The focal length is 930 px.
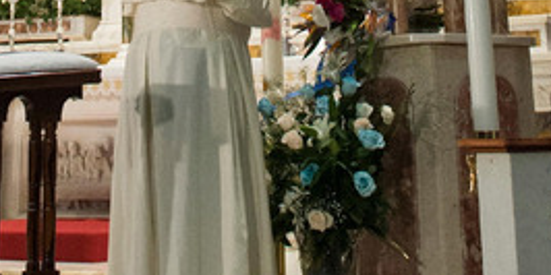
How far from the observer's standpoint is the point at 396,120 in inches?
127

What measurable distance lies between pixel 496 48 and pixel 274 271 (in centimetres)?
107

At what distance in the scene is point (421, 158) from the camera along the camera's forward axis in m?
3.15

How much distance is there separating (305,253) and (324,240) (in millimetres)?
79

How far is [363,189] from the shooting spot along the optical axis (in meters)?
2.98

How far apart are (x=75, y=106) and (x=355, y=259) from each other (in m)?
3.22

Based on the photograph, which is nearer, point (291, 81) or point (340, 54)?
point (340, 54)

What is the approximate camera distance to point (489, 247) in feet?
8.23

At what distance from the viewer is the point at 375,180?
319 centimetres

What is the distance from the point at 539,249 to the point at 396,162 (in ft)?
2.71

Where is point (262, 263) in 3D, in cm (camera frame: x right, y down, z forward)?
(-4, 39, 289)

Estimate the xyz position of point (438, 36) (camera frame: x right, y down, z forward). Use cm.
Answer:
(54, -34, 314)

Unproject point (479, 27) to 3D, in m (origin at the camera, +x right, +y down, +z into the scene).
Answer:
(0.54, -0.30, 2.54)

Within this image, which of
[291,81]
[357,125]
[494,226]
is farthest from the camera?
[291,81]

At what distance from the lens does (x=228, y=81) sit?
2.89 metres

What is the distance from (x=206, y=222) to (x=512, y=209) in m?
0.90

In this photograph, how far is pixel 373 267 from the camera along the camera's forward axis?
3252 mm

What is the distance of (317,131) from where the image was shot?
10.3ft

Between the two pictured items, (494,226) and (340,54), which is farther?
(340,54)

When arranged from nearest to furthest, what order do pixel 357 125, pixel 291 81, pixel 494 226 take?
pixel 494 226
pixel 357 125
pixel 291 81

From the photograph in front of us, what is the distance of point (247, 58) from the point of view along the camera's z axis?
298 cm

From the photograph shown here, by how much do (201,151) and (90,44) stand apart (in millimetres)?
4410

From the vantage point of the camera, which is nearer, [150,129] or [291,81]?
[150,129]
